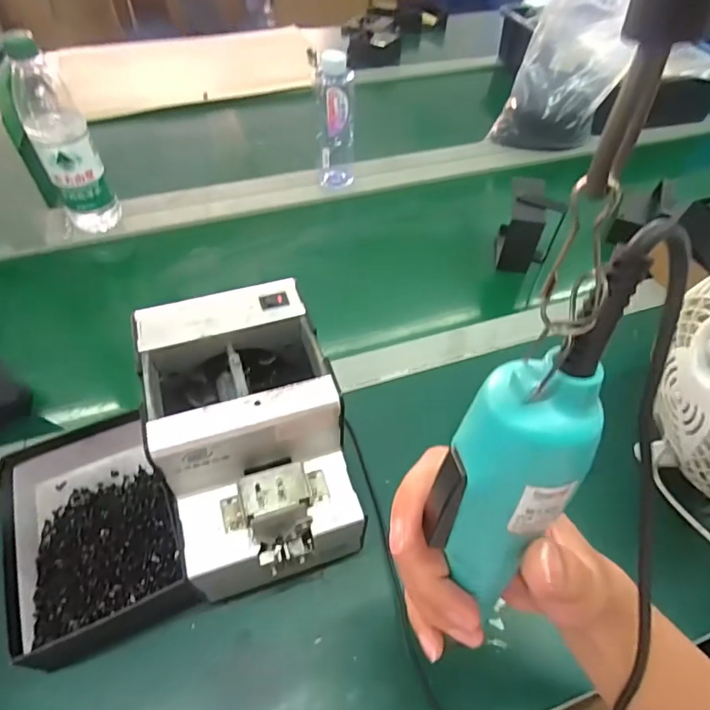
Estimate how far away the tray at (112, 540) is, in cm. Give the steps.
Opposite edges: (46, 439), (114, 643)
Physical size ≈ 17.1 cm
Size in the image = √((114 − 46)² + (643 − 439)²) = 215 px
Focal length ≈ 480 px
Distance from the camera = focal length × physical size ÷ size in the image = 480 × 17.1 ÷ 215 = 38.2 cm
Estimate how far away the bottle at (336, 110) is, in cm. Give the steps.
Opposite edges: (335, 49), (335, 188)
Physical size ≈ 19.9 cm
Size in the image = 188 − 49 = 139 px
Distance from the camera = focal length × physical size ÷ size in the image = 480 × 19.9 ÷ 139 = 68.7 cm
